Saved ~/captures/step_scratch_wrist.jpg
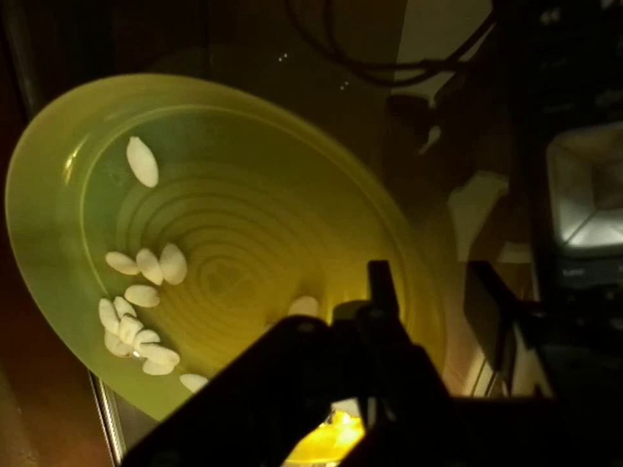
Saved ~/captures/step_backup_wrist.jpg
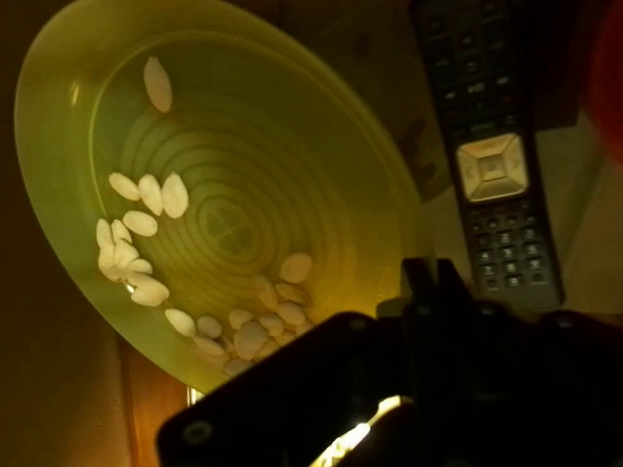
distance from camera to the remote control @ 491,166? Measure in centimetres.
Approximately 25.1 centimeters
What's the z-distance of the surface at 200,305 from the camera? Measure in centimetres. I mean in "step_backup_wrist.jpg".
Approximately 24.8 centimeters
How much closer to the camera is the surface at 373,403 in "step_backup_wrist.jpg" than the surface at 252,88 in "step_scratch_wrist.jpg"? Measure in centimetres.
4.9 centimeters
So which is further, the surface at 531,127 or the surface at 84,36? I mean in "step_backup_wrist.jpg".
The surface at 531,127
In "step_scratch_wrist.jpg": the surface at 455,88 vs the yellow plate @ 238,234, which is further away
The yellow plate @ 238,234
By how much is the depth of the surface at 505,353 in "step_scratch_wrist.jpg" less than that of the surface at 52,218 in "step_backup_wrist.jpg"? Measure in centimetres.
10.1 centimeters
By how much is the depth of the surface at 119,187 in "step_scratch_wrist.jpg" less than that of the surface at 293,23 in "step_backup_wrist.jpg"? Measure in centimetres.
11.0 centimeters
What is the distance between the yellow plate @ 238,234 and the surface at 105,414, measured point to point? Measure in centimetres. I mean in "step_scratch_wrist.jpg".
Approximately 20.1 centimeters
